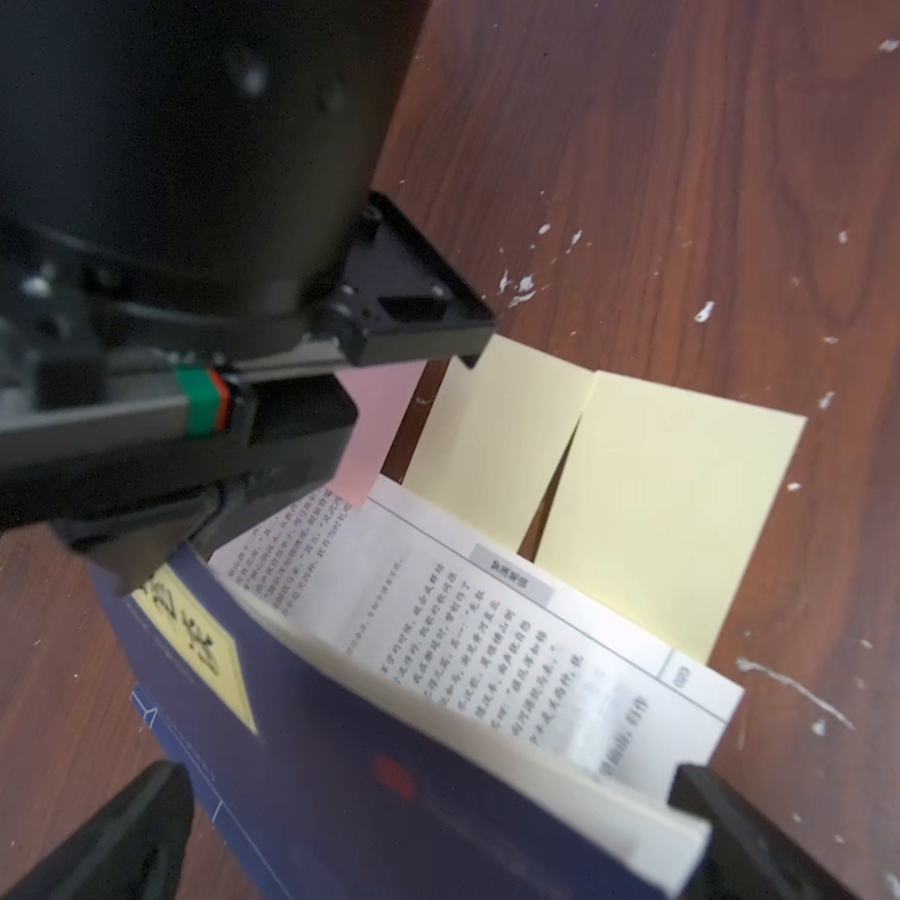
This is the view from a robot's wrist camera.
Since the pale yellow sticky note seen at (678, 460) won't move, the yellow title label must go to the right in the image to meet it.
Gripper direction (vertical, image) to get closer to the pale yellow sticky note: up.
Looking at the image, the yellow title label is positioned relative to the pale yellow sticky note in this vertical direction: down.
